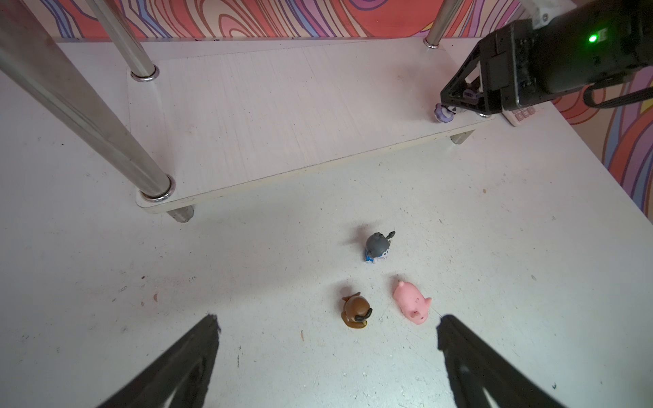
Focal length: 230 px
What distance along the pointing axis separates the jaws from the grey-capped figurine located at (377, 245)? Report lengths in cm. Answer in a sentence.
Only counting the approach direction, the grey-capped figurine located at (377, 245) is forward of the fingertip plane by 15.7 cm.
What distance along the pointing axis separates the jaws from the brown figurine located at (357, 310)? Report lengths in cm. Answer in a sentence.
Only counting the approach direction, the brown figurine located at (357, 310) is forward of the fingertip plane by 10.1 cm.
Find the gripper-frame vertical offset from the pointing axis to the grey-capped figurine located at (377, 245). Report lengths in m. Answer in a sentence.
The up/down offset of the grey-capped figurine located at (377, 245) from the tool axis, in the gripper frame, is 0.080 m down.
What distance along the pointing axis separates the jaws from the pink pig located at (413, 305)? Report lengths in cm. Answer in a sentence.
Only counting the approach direction, the pink pig located at (413, 305) is forward of the fingertip plane by 12.3 cm.
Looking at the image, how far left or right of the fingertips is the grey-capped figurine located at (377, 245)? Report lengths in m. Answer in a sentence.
The lateral shift required before the jaws line up with the grey-capped figurine located at (377, 245) is 0.059 m right.
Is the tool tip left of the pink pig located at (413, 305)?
yes
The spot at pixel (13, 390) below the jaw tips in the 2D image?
Yes.
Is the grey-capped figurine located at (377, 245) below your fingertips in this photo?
No.
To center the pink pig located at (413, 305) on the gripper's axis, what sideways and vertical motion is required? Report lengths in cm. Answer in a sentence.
The in-plane displacement from the gripper axis to the pink pig located at (413, 305) amounts to 10.0 cm right and 13.4 cm down.
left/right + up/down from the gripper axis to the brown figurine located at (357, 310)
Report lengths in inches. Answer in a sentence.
To center the brown figurine located at (357, 310) on the tool axis, the gripper moves 1.2 in right and 4.6 in down.
